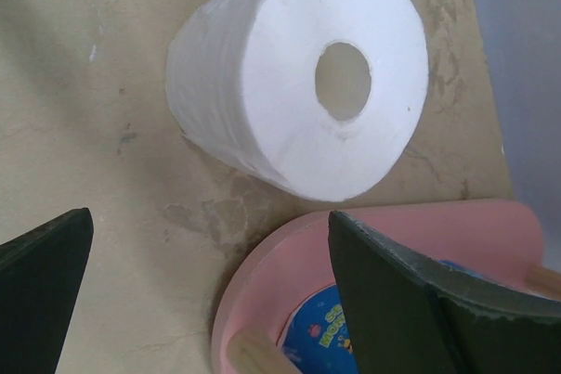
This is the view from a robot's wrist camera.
Q1. left shift needed to align gripper with the pink board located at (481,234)?
A1. No

Q2. how far do I still have to push forward to be even with the pink board
Use a full sentence.
A2. Along the gripper's pointing direction, the pink board lies ahead of the fingertips by 11.8 centimeters.

